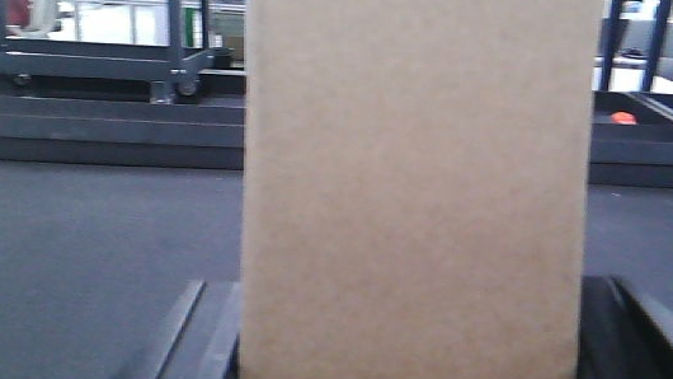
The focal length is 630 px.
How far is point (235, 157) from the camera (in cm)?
108.6
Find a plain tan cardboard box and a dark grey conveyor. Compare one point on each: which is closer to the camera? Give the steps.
Plain tan cardboard box: pixel (414, 157), depth ≈ 9.2 cm
Dark grey conveyor: pixel (95, 247), depth ≈ 78.5 cm
Compare the depths: 9.2 < 78.5
Answer: plain tan cardboard box
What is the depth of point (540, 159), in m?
0.09
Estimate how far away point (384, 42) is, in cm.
9.0
